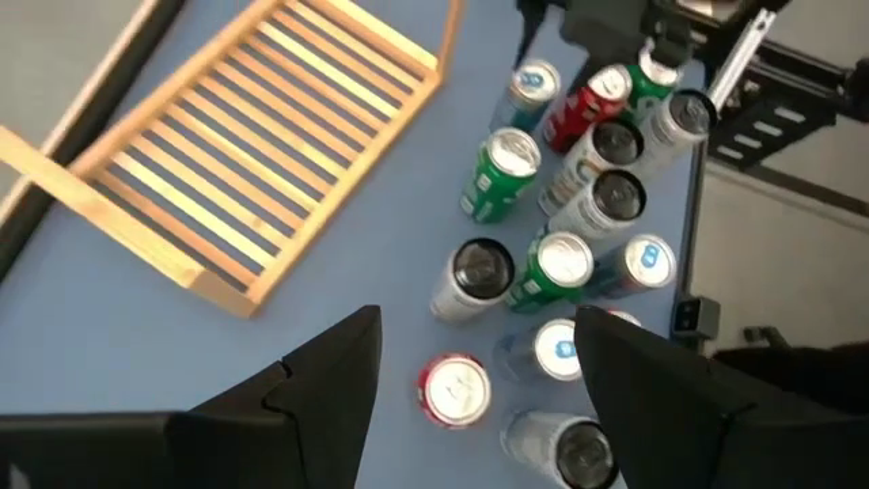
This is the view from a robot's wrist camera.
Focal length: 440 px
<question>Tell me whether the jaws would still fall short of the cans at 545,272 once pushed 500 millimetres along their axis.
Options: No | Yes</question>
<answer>No</answer>
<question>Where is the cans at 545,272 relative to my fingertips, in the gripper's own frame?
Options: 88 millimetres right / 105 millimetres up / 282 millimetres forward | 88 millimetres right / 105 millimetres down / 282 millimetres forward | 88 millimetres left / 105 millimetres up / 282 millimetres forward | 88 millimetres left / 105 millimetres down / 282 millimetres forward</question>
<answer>88 millimetres right / 105 millimetres down / 282 millimetres forward</answer>
